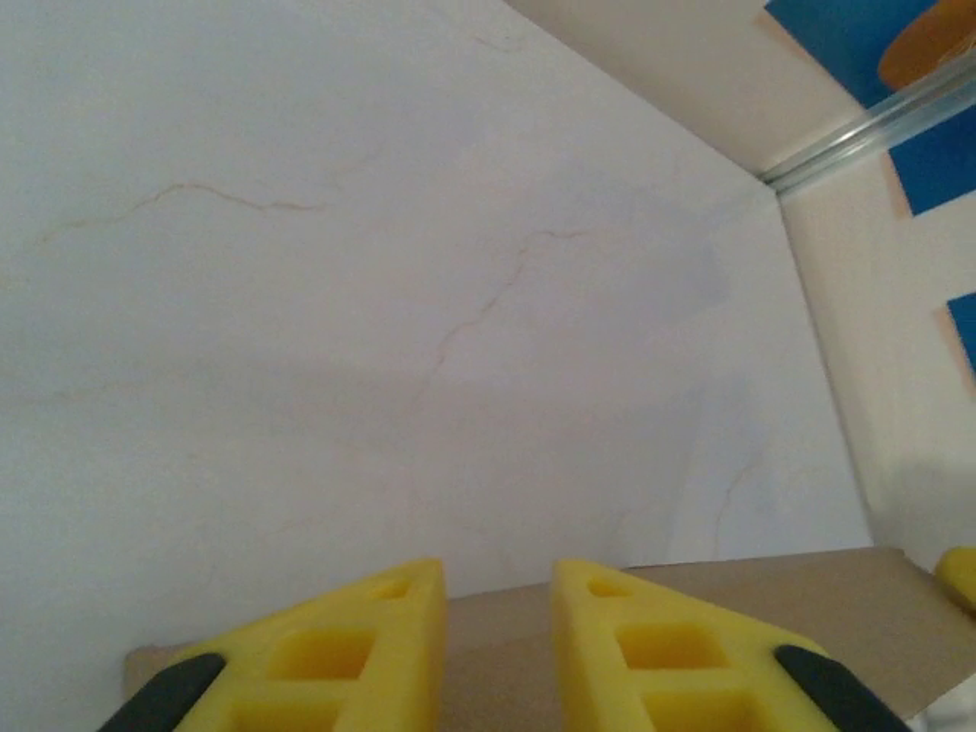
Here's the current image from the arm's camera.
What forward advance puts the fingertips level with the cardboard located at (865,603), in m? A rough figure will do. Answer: approx. 0.09 m
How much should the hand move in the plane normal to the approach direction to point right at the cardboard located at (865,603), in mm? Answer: 136 mm to the right, 101 mm down
